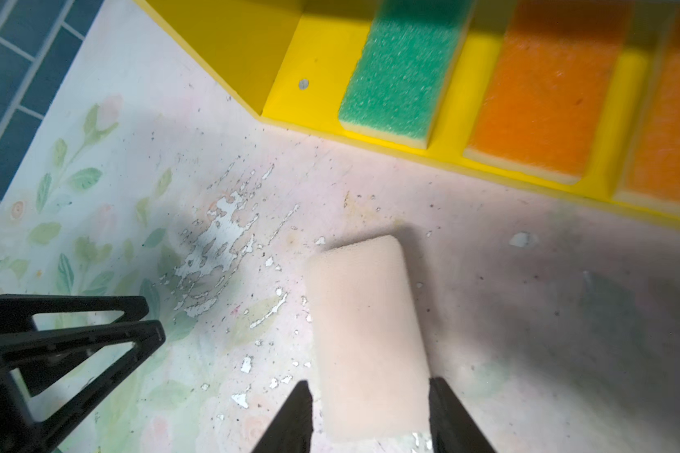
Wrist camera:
How much should the hand move up or down, in its own frame, to line up with the green sponge at 401,76?

Up by 94 millimetres

Determine whether the cream sponge at 366,327 is within 60 millimetres of the end-effector fingertips.

No

Should the jaws be shifted right to match up with the green sponge at 401,76?

Yes

